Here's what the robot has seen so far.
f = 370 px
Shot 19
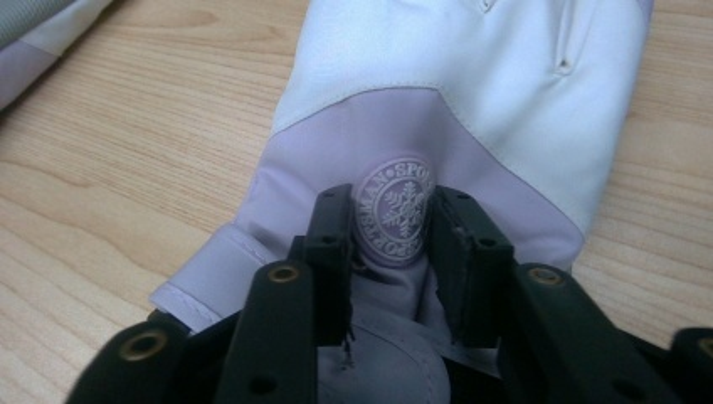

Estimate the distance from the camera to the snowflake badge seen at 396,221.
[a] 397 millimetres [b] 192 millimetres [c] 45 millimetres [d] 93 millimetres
[d] 93 millimetres
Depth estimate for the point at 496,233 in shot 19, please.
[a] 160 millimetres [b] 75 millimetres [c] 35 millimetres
[b] 75 millimetres
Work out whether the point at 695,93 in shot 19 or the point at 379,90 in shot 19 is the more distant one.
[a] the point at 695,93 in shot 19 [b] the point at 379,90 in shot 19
[a] the point at 695,93 in shot 19
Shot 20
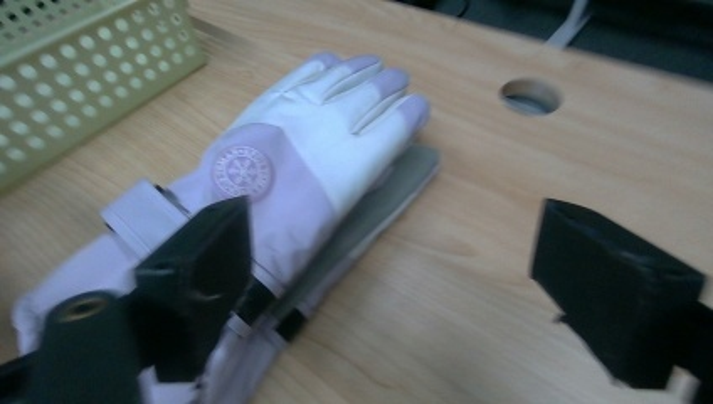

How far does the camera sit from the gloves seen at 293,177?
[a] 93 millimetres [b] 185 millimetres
[b] 185 millimetres
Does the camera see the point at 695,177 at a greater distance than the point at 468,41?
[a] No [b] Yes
[a] No
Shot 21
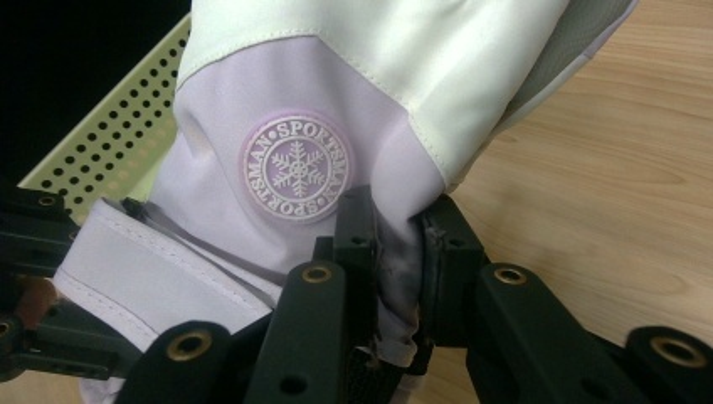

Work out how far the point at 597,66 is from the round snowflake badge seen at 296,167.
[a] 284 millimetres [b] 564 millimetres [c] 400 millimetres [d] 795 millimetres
[a] 284 millimetres
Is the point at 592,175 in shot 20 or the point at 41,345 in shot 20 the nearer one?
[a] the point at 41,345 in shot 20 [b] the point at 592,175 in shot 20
[a] the point at 41,345 in shot 20
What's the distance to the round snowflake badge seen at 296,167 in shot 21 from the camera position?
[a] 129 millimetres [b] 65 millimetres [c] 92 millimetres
[c] 92 millimetres
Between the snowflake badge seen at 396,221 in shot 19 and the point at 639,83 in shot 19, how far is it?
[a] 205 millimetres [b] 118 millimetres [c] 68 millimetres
[b] 118 millimetres
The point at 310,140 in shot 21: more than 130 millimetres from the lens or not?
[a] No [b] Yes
[a] No
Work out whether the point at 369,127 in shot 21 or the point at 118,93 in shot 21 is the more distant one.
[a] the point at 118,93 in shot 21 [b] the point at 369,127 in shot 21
[a] the point at 118,93 in shot 21
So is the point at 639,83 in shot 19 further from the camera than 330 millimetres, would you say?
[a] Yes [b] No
[b] No
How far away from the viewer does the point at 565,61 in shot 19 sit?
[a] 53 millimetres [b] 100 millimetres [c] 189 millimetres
[b] 100 millimetres
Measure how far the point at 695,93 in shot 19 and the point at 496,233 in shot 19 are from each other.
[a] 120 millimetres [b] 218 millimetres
[a] 120 millimetres
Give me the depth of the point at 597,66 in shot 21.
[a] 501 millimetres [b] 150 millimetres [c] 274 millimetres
[c] 274 millimetres
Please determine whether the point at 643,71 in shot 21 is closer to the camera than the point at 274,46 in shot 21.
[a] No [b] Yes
[a] No
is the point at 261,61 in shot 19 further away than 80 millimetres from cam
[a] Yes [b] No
[a] Yes
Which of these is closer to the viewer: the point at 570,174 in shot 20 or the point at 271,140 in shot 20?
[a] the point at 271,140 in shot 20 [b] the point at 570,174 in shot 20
[a] the point at 271,140 in shot 20
